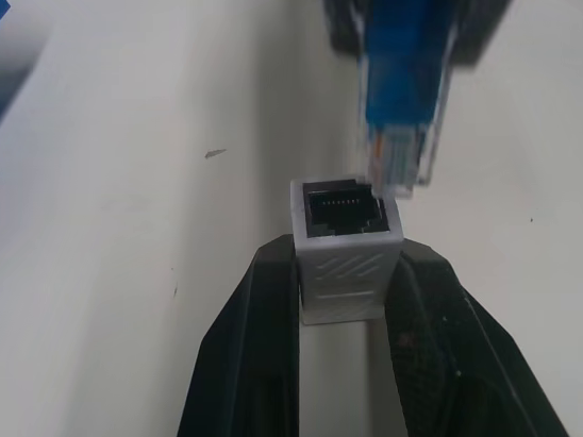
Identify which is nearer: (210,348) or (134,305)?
(210,348)

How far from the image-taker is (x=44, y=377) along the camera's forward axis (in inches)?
4.00

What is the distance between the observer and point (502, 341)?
6.2 cm

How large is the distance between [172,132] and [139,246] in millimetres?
44

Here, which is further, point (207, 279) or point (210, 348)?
point (207, 279)

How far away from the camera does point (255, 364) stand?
61 mm

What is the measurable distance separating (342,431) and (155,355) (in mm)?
47

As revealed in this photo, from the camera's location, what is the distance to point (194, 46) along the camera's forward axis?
16.8cm

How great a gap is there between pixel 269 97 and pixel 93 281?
0.083 m

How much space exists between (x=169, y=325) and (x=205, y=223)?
3.0 centimetres

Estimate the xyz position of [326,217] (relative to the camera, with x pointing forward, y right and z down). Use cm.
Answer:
(8.0, 0.7, 0.0)

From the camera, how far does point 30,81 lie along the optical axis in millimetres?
165

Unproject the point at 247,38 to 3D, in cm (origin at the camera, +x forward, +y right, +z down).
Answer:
(16.8, -1.8, -7.3)

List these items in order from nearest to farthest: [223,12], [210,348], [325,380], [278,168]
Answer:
1. [210,348]
2. [325,380]
3. [278,168]
4. [223,12]

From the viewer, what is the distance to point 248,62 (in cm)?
16.0

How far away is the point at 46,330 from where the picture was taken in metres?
0.108

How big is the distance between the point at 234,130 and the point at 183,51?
5.1cm

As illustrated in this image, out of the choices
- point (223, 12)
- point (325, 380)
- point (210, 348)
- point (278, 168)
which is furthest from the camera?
point (223, 12)

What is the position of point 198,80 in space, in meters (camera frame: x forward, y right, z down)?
(0.156, -0.035, -0.052)

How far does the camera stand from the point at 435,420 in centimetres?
6.1

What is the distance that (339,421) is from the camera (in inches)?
3.48

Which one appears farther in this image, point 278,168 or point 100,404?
point 278,168
